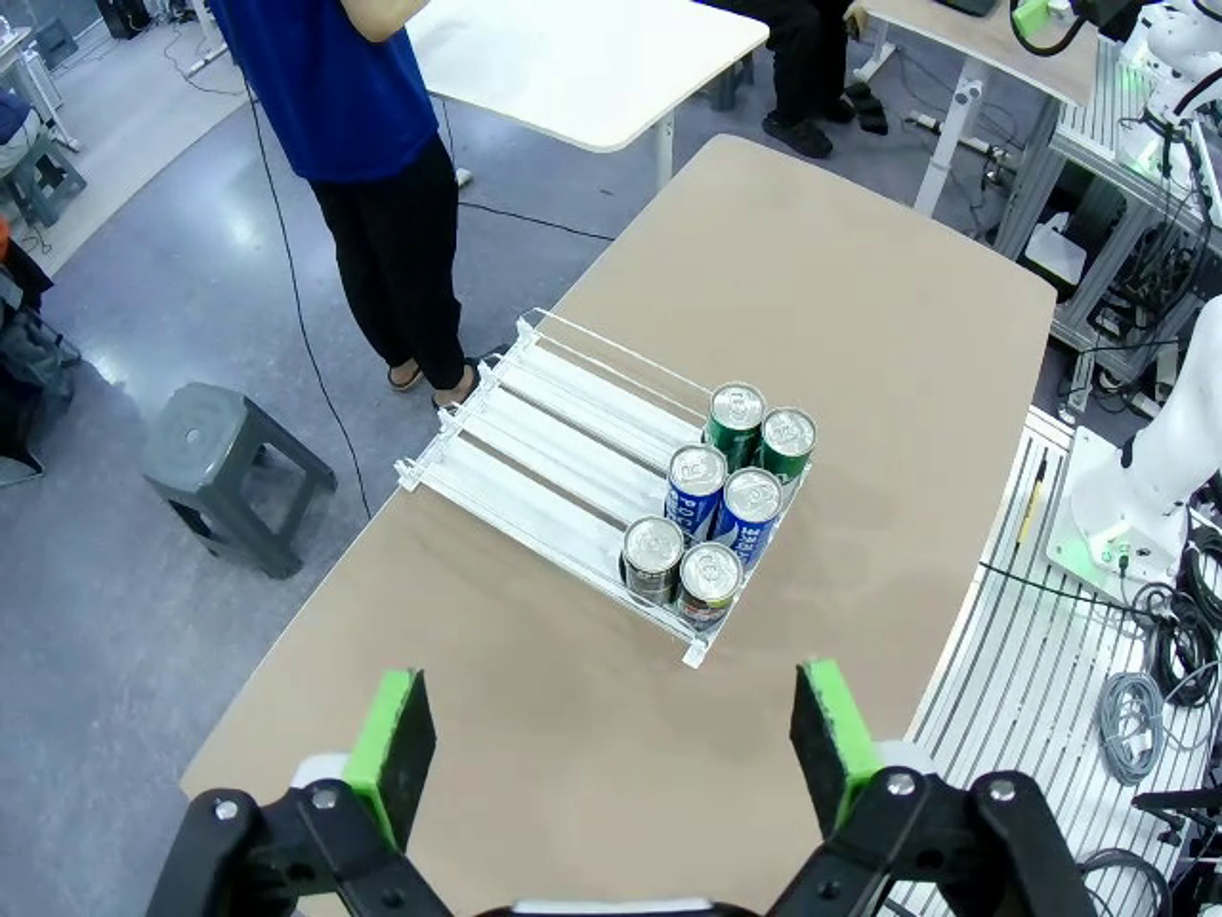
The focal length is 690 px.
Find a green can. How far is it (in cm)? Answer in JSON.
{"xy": [736, 409], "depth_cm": 61.5}
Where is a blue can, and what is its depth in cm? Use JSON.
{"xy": [749, 511], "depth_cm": 56.8}
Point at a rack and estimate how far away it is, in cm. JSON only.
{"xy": [558, 449], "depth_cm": 75.4}
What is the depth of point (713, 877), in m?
0.553
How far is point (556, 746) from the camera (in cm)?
61.5
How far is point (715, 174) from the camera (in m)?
0.970
